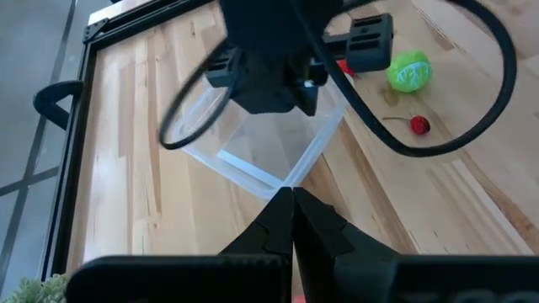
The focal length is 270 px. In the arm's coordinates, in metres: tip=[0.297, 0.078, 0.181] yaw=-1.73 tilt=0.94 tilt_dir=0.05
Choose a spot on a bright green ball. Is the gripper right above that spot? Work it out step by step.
Bright green ball: at (410, 68)
Going straight down, the gripper lands at: (336, 272)
Gap right in the picture ≈ 0.115 m
Gap up in the picture ≈ 0.212 m
Picture right, in the arm's axes = (cos(yaw), sin(yaw)) = (cos(-1.73), sin(-1.73)) = (-0.159, -0.987)
Picture up, in the arm's axes = (-sin(yaw), cos(yaw)) = (0.987, -0.159)
Move = gap right × picture right + gap up × picture up = 0.115 × (-0.159, -0.987) + 0.212 × (0.987, -0.159) = (0.191, -0.147) m
New position = tip + move = (0.297, 0.078) + (0.191, -0.147) = (0.488, -0.069) m
Length of the move = √(0.191² + (-0.147)²) = 0.241 m
Lined up (within 0.02 m)? 0.241 ≥ 0.02, so no
